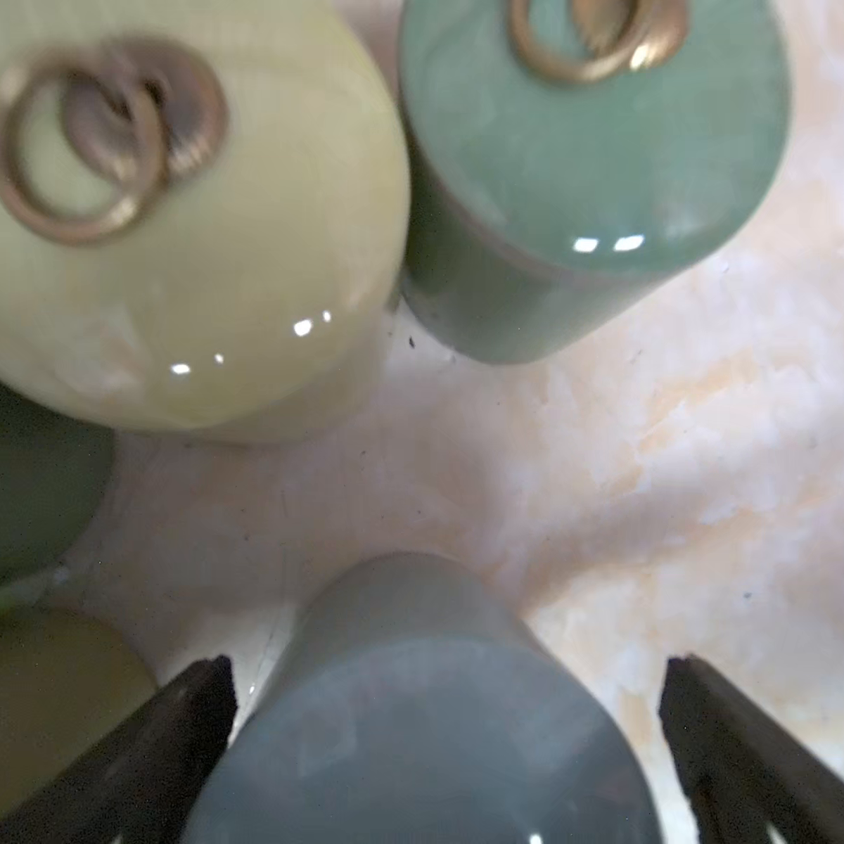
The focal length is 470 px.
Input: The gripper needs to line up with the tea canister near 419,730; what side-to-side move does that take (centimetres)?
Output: 0.3 centimetres left
